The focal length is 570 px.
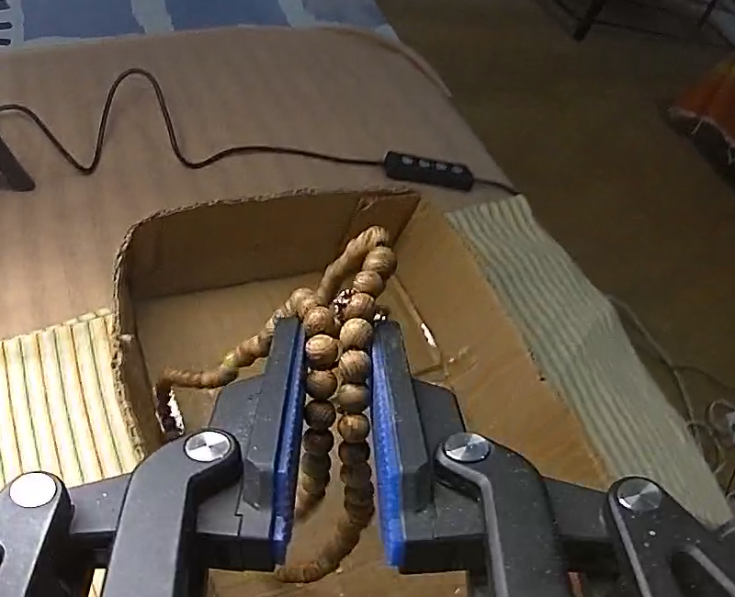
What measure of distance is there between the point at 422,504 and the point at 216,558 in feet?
0.096

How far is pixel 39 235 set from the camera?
0.287 meters

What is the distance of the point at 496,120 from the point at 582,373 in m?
0.891

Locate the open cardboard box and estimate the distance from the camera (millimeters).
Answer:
(465, 321), 299 millimeters

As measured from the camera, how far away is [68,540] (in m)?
0.065

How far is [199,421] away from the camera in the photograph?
0.252 metres

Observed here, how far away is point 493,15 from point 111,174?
1441 mm

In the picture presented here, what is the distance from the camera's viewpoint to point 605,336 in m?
0.377

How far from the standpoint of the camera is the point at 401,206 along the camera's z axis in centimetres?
30.5

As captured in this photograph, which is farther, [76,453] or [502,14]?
[502,14]

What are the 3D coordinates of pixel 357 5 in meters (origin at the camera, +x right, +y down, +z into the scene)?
(-0.008, -0.320, 0.566)

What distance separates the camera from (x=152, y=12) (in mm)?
450

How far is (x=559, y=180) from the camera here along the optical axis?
3.506 ft

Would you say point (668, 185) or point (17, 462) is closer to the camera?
point (17, 462)

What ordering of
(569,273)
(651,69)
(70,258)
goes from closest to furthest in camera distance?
(70,258)
(569,273)
(651,69)

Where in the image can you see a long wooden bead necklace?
(333,405)

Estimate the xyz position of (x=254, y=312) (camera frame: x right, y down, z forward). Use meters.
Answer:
(-0.060, 0.008, 0.298)

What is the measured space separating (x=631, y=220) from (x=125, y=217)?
3.361 ft

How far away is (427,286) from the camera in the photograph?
12.55 inches
